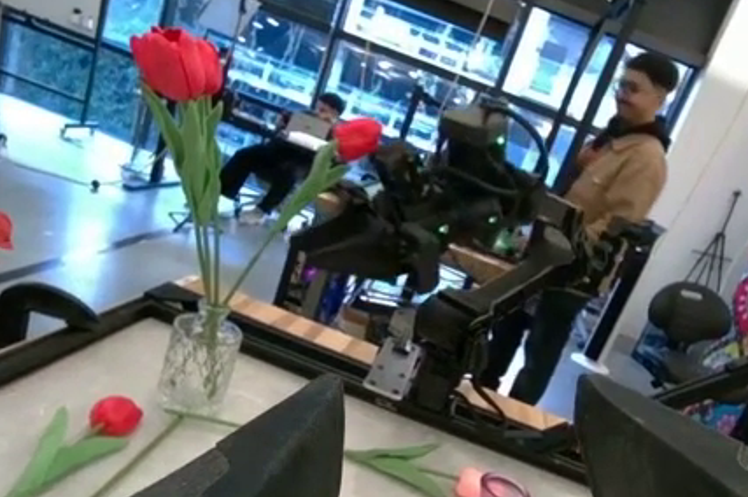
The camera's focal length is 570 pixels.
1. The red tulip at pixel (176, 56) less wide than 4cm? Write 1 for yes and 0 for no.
0
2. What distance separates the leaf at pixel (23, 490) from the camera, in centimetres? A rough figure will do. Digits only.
38
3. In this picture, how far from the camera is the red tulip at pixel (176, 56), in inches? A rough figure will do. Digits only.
16
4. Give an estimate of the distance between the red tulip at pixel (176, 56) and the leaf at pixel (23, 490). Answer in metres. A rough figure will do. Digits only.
0.32
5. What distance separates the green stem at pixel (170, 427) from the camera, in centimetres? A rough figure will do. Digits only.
51
